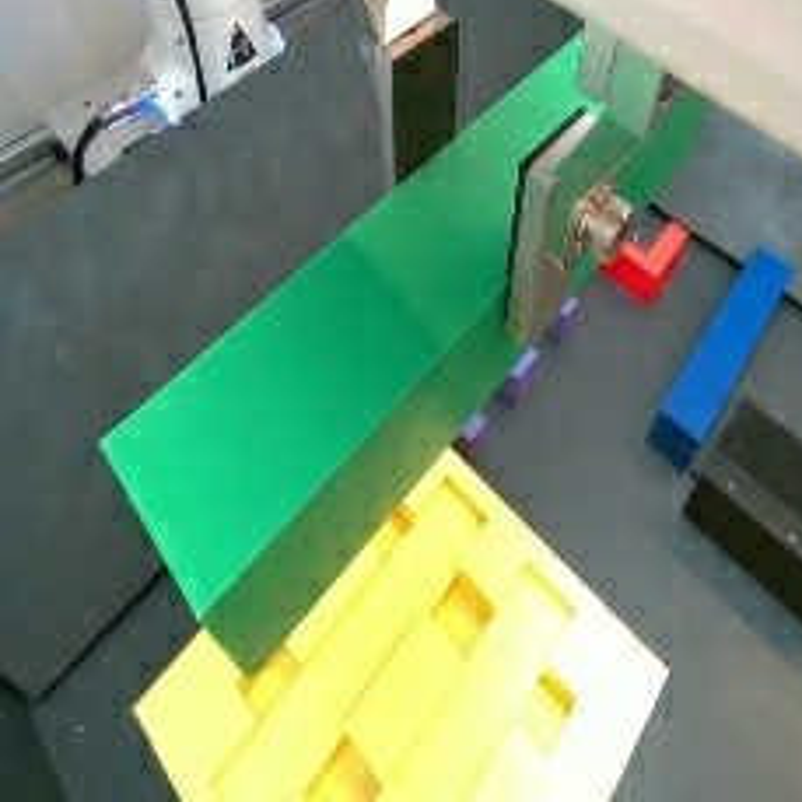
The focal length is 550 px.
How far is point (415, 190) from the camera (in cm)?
15.8
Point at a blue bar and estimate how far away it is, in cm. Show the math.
Pixel: (719, 365)
Opposite edges: (664, 454), (775, 260)
Size in the image = sqrt((775 - 664)^2 + (454 - 260)^2) = 224 px
Actual size ≈ 20.0 cm
Depth = focal length * actual size / size in the image = 550 * 20.0 / 224 = 49.1 cm
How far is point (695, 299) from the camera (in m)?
0.55
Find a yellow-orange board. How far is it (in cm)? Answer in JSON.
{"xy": [422, 660], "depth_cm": 33.7}
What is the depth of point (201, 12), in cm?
52.7
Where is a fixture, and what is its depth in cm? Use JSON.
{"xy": [789, 506], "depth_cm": 43.6}
